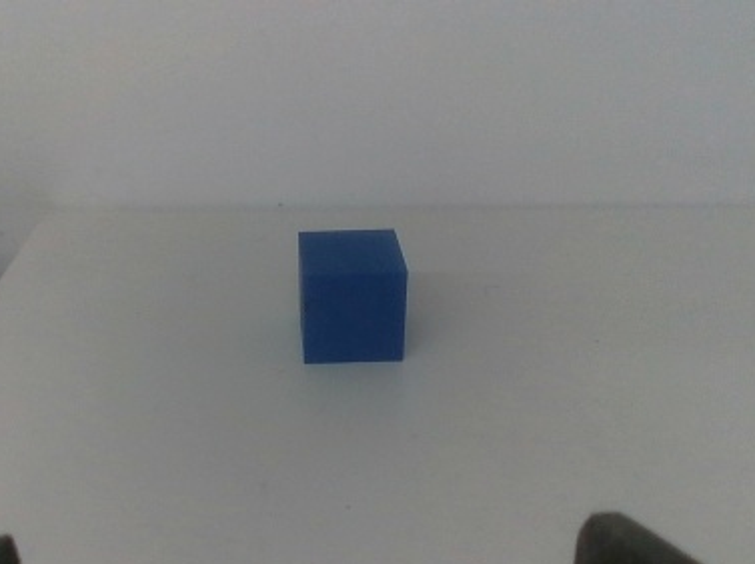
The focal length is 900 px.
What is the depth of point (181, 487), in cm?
38.1
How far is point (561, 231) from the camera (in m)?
0.59
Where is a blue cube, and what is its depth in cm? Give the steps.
Position in the image: (353, 297)
Endpoints: (352, 230), (356, 360)
Span in pixels = √((356 − 352)² + (360 − 230)²) = 130 px
True span ≈ 6.6 cm
Distance from the camera = focal length × true span ÷ span in pixels = 900 × 6.6 ÷ 130 = 45.7 cm
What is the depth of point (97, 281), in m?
0.56
